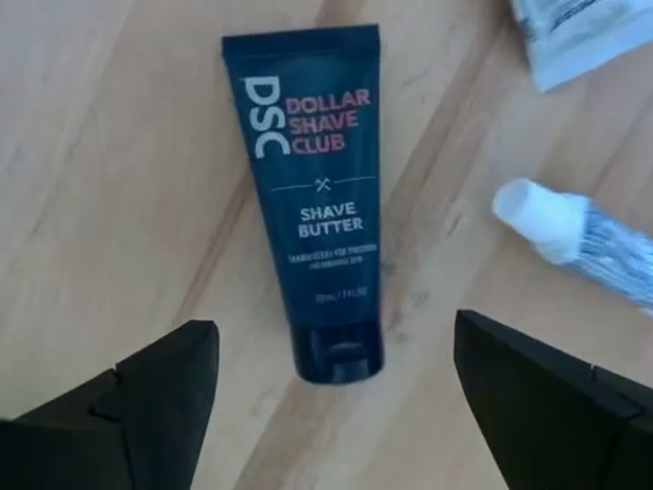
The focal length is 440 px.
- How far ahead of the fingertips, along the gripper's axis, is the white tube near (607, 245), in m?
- 0.040 m
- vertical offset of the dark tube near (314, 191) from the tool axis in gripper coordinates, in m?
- 0.028 m up
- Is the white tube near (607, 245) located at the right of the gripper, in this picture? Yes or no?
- Yes
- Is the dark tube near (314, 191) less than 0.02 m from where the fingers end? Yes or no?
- No
